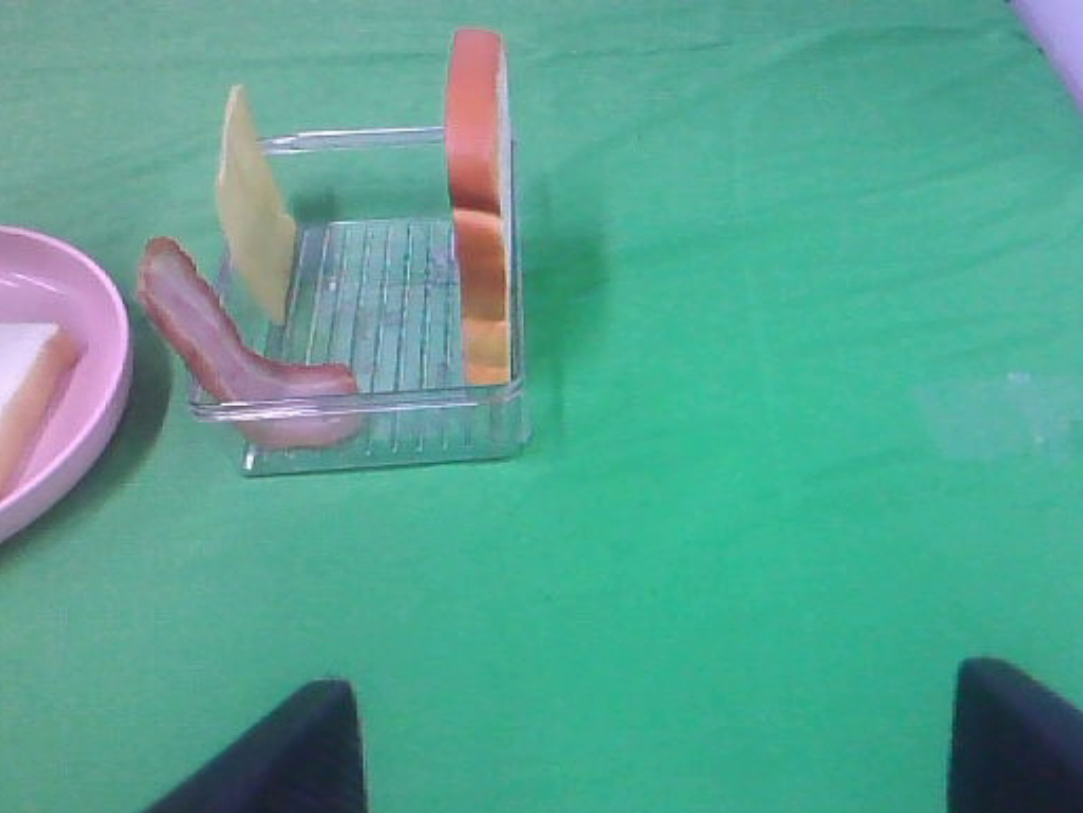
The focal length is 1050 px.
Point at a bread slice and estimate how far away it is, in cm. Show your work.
Position in the image: (478, 127)
Edge pixels: (452, 208), (510, 203)
Apparent size = √((510 − 452)² + (208 − 203)²) = 58 px
Real size ≈ 2.4 cm
Distance = focal length × real size ÷ apparent size = 1050 × 2.4 ÷ 58 = 43.4 cm
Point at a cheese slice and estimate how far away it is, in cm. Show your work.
Position in the image: (256, 222)
Edge pixels: (225, 115), (285, 313)
Apparent size = √((285 − 225)² + (313 − 115)²) = 207 px
Real size ≈ 9.4 cm
Distance = focal length × real size ÷ apparent size = 1050 × 9.4 ÷ 207 = 47.7 cm
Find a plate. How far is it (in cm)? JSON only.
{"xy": [26, 275], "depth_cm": 51.5}
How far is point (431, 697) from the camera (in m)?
0.390
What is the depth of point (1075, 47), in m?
0.703
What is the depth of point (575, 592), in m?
0.419
